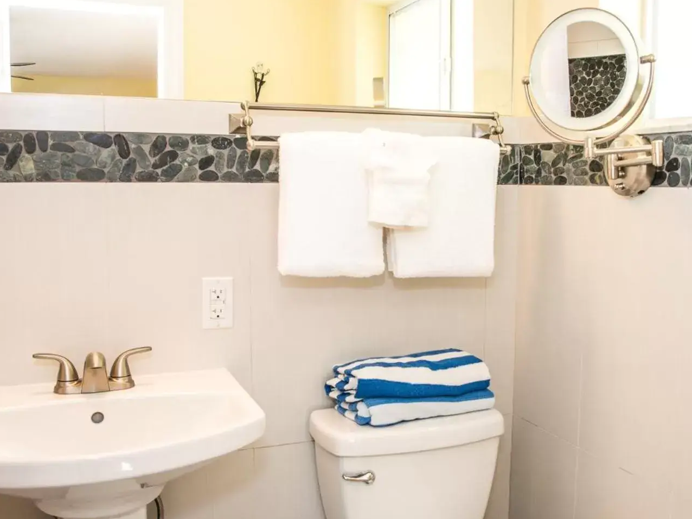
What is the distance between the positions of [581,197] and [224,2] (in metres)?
0.92

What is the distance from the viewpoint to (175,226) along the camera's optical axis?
1693 millimetres

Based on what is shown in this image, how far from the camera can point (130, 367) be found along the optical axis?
1693mm

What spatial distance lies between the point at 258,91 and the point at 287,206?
0.99ft

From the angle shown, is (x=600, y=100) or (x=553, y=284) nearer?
(x=600, y=100)

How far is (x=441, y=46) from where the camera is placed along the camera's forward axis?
6.26 feet

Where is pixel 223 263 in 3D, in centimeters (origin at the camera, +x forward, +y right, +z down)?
(173, -28, 1)

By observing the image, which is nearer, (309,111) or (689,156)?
(689,156)

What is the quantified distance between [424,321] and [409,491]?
437 millimetres

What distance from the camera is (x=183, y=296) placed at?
1.71m

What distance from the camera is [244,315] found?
5.78 feet

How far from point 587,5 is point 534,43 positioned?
186 millimetres

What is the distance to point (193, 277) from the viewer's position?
5.63 ft

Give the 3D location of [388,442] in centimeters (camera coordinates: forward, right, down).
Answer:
(164, 9, 40)

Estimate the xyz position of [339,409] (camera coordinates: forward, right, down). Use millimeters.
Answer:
(1779, -13, 353)

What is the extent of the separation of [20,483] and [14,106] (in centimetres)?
77

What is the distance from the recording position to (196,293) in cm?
172

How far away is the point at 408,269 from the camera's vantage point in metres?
1.71

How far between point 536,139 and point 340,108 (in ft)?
1.69

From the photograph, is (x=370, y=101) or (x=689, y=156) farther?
(x=370, y=101)

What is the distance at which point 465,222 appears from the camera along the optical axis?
174 centimetres
